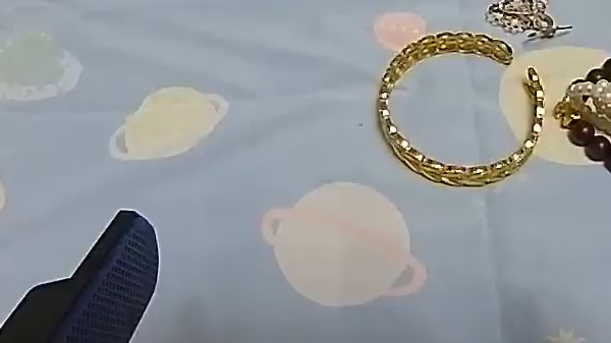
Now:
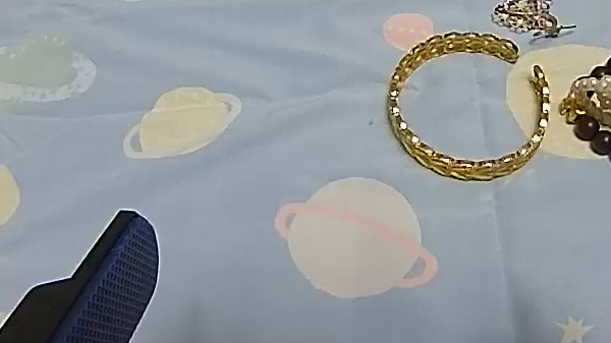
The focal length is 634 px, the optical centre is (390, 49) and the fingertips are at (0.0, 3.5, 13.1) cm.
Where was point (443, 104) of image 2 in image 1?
[435, 106]
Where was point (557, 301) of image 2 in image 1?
[548, 313]
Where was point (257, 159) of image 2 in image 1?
[242, 161]
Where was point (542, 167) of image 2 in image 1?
[535, 173]
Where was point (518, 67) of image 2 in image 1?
[512, 69]
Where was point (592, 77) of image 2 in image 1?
[587, 81]
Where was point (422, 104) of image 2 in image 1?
[412, 106]
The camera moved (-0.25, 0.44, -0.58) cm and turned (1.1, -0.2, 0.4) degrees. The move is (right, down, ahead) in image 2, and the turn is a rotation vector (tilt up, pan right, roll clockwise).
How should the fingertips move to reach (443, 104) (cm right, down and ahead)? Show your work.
Match in image 1: (435, 106)
Lens distortion: small
With the camera's turn undone = (435, 106) rotated by (-1.1, 0.2, -0.4) degrees = (438, 118)
Disparity in y = 118 − 104 = 14 px
Pixels from centre = 118 − 49 = 69 px
Depth = (focal length × move down − pixels from centre × move ahead) ÷ disparity = (634 × 0.44 − 69 × (-0.58)) ÷ 14 = (278.96 − (-40.02)) ÷ 14 = 318.98 ÷ 14 = 22.8 cm
Right of the camera = (x − centre x) × depth ÷ focal length = (443 − 390) × 22.8 ÷ 634 = 1.9 cm
Down from the camera = (y − centre y) × depth ÷ focal length = (104 − 49) × 22.8 ÷ 634 = 2.0 cm
Offset = (right, down, depth) − fingertips = (1.9, 2.0, 22.8) − (0.0, 3.5, 13.1) = (1.9, -1.5, 9.7) cm
If I closed now, would that point be between the fingertips? no
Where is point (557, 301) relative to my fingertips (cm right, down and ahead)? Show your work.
Match in image 1: (548, 313)
Lens distortion: significant, but it mostly cancels in the depth
With the camera's turn undone = (548, 313) rotated by (-1.1, 0.2, -0.4) degrees = (554, 327)
Disparity in y = 327 − 301 = 26 px
Pixels from centre = 327 − 49 = 278 px
Depth = (focal length × move down − pixels from centre × move ahead) ÷ disparity = (634 × 0.44 − 278 × (-0.58)) ÷ 26 = (278.96 − (-161.24)) ÷ 26 = 440.2 ÷ 26 = 16.9 cm
Right of the camera ≈ 4.8 cm
Down from the camera ≈ 7.3 cm
Offset = (right, down, depth) − fingertips = (4.8, 7.3, 16.9) − (0.0, 3.5, 13.1) = (4.8, 3.8, 3.8) cm
If I closed now, would that point be between the fingertips? no
